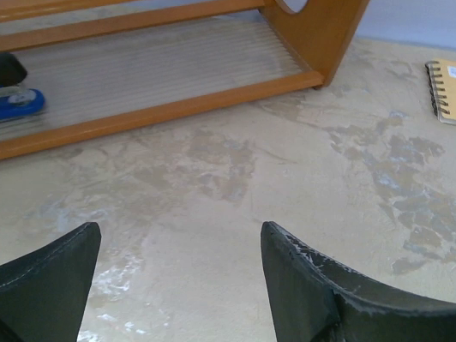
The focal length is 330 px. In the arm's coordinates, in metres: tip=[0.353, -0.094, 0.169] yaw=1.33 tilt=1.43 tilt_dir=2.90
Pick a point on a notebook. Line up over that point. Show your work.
Notebook: at (447, 75)
Spot straight below the gripper: (183, 308)
Error right in the picture: about 0.325 m
Error up in the picture: about 0.270 m
Picture right, in the arm's axes = (cos(yaw), sin(yaw)) = (cos(1.33), sin(1.33)) = (0.238, 0.971)
Picture up, in the arm's axes = (-sin(yaw), cos(yaw)) = (-0.971, 0.238)
Move = error right * picture right + error up * picture up = 0.325 * (0.238, 0.971) + 0.270 * (-0.971, 0.238) = (-0.185, 0.380) m
New position = tip + move = (0.353, -0.094) + (-0.185, 0.380) = (0.168, 0.286) m
Length of the move = sqrt((-0.185)^2 + 0.380^2) = 0.423 m
Already lined up (within 0.02 m)? 0.423 >= 0.02, so no
